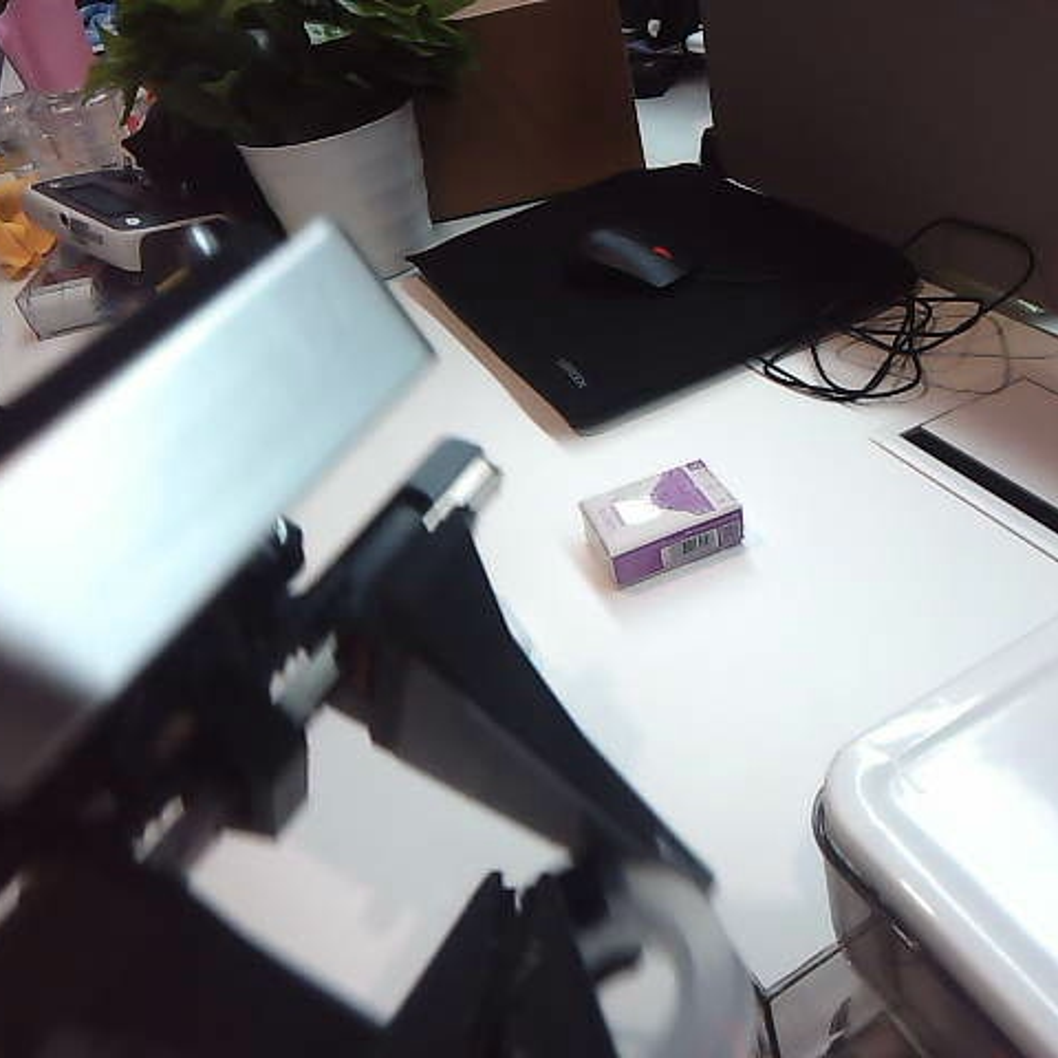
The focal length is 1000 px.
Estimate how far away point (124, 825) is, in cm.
17.5
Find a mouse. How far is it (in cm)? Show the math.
Pixel: (616, 252)
Opposite edges: (576, 245), (690, 270)
Apparent span = sqrt((690 - 576)^2 + (270 - 245)^2) = 117 px
True span ≈ 9.2 cm
Depth = focal length * true span / apparent span = 1000 * 9.2 / 117 = 78.6 cm
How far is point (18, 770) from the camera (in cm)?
10.9
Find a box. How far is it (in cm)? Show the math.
Pixel: (671, 519)
Opposite edges: (596, 546), (733, 496)
Apparent span = sqrt((733 - 596)^2 + (546 - 496)^2) = 146 px
True span ≈ 7.7 cm
Depth = focal length * true span / apparent span = 1000 * 7.7 / 146 = 52.7 cm
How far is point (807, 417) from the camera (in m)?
0.621
